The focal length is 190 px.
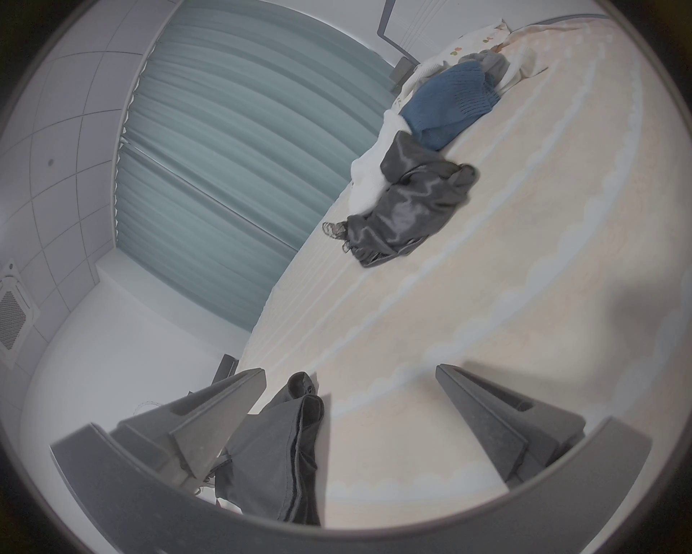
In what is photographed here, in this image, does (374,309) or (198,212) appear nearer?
(374,309)

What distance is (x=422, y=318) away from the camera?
5.58 inches

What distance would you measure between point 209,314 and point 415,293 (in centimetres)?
291.5

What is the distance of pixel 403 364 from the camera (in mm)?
133

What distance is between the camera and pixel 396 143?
0.612 ft

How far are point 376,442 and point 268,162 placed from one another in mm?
1681

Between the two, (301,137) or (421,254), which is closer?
(421,254)

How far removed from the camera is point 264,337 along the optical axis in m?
0.718

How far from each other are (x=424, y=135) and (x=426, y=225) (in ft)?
0.557

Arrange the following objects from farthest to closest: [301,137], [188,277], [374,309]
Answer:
[188,277]
[301,137]
[374,309]

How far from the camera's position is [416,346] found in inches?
5.23

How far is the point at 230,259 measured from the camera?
1.799m

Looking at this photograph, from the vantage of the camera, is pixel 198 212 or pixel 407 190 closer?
pixel 407 190

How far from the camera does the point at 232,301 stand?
7.117 feet

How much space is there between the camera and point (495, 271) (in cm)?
10.5

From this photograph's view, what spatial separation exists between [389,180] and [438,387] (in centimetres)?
21.5

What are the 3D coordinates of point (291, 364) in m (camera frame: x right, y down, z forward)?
(-0.103, 0.163, 0.323)

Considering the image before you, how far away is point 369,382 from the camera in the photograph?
0.151 metres

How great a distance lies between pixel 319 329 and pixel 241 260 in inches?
73.49

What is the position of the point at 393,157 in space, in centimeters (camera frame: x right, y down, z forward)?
(5.5, -13.9, 19.1)

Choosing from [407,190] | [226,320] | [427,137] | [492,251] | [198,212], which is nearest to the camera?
[492,251]

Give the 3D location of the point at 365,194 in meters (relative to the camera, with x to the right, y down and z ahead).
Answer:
(0.028, -0.119, 0.256)

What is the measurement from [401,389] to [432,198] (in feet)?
0.540
